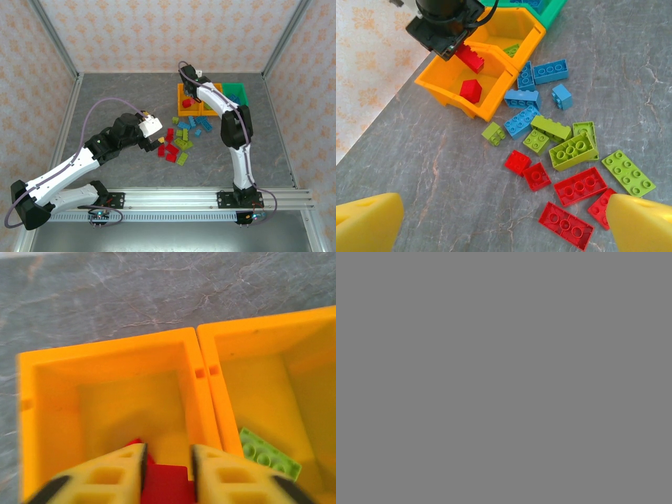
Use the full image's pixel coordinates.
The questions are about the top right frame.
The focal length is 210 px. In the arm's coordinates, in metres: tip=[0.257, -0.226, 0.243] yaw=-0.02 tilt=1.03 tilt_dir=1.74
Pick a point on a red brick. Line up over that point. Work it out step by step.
Red brick: pixel (472, 58)
Spot straight below the gripper: (555, 234)
Offset right in the image: about -0.086 m
Offset up in the image: about 0.243 m
Image right, in the arm's axes = (cos(yaw), sin(yaw)) = (cos(-0.02), sin(-0.02)) = (1.000, -0.020)
Image up, in the arm's axes = (-sin(yaw), cos(yaw)) = (0.020, 1.000)
Move = offset right * image right + offset up * image up = -0.086 * (1.000, -0.020) + 0.243 * (0.020, 1.000) = (-0.081, 0.245) m
Goal = tip + move = (0.257, -0.226) + (-0.081, 0.245) = (0.176, 0.019) m
Distance to move = sqrt((-0.081)^2 + 0.245^2) = 0.258 m
Lined up before the move (within 0.02 m)? 0.258 >= 0.02, so no
